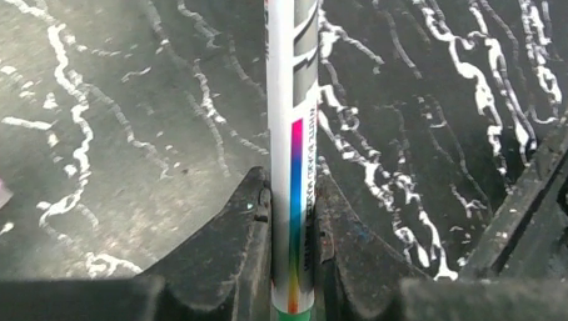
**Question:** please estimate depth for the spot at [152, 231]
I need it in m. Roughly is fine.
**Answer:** 0.25

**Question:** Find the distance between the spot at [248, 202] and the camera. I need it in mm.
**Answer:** 117

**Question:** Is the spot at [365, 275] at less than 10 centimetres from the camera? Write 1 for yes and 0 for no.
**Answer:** 1

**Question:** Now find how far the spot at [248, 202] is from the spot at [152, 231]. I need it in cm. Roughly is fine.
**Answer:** 14

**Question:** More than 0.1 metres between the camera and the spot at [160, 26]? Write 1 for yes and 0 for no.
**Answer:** 1

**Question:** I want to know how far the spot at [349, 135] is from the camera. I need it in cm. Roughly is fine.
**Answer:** 33

